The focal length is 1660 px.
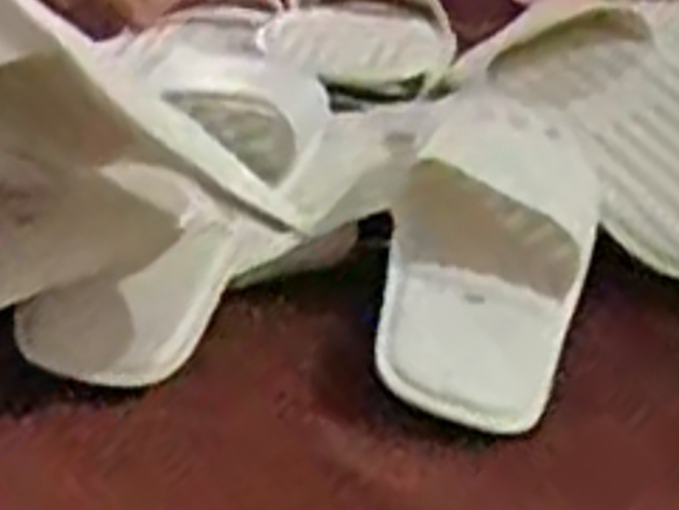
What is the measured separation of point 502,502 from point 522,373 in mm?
71

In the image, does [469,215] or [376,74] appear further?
[376,74]

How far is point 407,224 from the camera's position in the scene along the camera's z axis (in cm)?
78.4

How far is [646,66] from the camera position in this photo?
2.971ft

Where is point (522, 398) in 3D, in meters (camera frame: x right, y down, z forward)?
(0.078, 0.061, 0.707)

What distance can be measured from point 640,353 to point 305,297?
0.156 meters

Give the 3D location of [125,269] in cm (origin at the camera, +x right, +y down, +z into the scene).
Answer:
(-9.2, 0.6, 73.1)

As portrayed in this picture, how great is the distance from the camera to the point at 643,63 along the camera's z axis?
35.79 inches

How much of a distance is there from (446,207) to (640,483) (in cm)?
17.0

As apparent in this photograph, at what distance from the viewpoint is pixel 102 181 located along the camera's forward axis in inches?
29.08

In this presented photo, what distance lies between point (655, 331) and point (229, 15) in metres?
0.396

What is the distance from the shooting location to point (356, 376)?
71.9 cm

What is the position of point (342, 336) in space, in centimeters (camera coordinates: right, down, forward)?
(0.1, 3.6, 74.1)

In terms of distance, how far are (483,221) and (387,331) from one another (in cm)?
8.2

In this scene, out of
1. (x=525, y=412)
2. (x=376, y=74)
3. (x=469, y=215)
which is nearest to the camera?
(x=525, y=412)

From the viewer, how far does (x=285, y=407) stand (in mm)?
712

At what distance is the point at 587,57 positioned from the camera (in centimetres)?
91.5

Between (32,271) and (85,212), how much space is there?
34mm

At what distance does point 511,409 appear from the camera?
2.291 feet

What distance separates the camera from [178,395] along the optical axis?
0.722 meters

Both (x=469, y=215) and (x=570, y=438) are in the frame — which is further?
(x=469, y=215)

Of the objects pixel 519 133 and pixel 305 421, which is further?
pixel 519 133

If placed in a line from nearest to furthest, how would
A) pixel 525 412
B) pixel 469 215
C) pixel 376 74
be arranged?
1. pixel 525 412
2. pixel 469 215
3. pixel 376 74
